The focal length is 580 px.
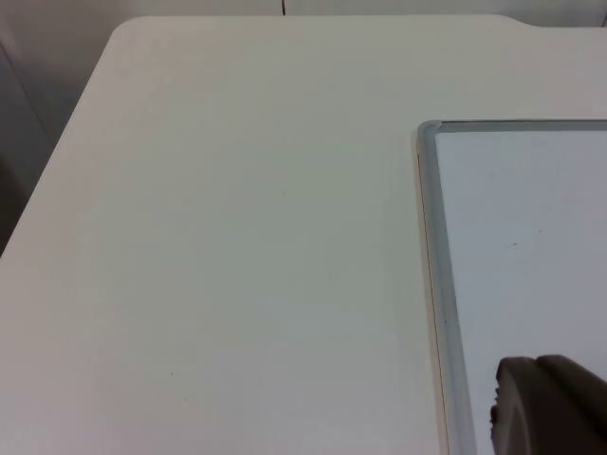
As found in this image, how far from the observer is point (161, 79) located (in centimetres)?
66.9

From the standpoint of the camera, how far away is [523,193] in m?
0.54

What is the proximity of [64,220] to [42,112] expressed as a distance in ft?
1.44

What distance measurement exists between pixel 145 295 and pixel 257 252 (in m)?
0.10

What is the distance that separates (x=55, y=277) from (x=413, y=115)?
38.1 centimetres

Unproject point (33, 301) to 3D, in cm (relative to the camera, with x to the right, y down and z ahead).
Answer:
(-21.8, 5.1, 46.8)

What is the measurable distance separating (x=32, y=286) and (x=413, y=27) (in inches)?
20.75

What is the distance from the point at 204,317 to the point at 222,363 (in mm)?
45

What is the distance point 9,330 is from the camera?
0.45 metres

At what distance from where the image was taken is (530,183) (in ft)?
1.78

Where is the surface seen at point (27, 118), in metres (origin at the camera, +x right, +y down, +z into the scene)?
(-0.427, -0.182, 0.897)

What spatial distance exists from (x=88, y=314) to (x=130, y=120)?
24.5 cm

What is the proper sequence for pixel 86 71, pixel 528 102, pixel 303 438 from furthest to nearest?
pixel 86 71, pixel 528 102, pixel 303 438

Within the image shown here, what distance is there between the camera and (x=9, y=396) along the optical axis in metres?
0.41

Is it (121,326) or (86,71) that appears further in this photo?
(86,71)

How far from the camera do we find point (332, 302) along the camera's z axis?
0.46 metres

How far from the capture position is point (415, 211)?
1.723 feet

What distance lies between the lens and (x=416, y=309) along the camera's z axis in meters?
0.46

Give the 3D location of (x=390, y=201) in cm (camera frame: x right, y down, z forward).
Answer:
(7.6, -3.4, 53.4)

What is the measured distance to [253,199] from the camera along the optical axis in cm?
54.0

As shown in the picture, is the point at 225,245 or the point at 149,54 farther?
the point at 149,54

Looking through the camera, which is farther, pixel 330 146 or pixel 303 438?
pixel 330 146

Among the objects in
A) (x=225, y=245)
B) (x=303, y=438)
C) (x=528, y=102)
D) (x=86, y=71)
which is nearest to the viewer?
(x=303, y=438)
